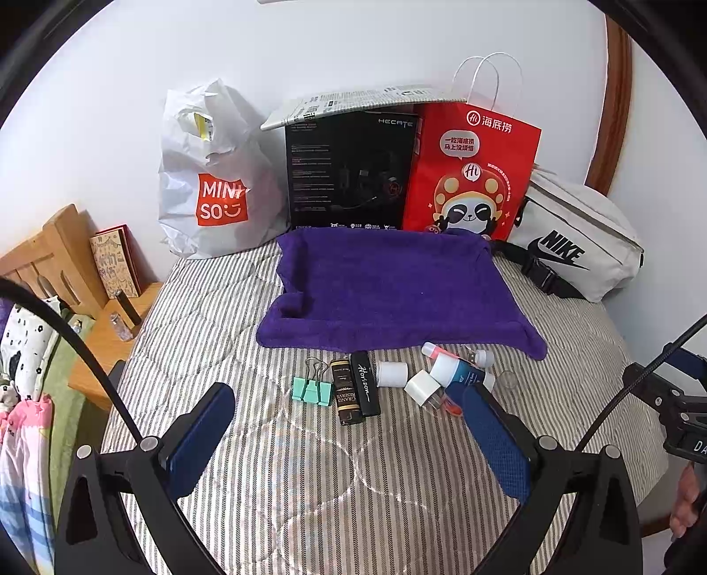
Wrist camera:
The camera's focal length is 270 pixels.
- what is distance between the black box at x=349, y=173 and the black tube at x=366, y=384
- 0.334 m
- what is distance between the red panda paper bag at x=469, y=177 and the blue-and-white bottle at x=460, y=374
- 0.337 m
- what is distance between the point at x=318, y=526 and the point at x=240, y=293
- 0.333 m
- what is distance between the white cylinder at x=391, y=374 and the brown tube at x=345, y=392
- 0.054 m
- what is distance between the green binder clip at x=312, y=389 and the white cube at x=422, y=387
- 0.118 m
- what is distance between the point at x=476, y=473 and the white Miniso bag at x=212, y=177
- 0.513 m
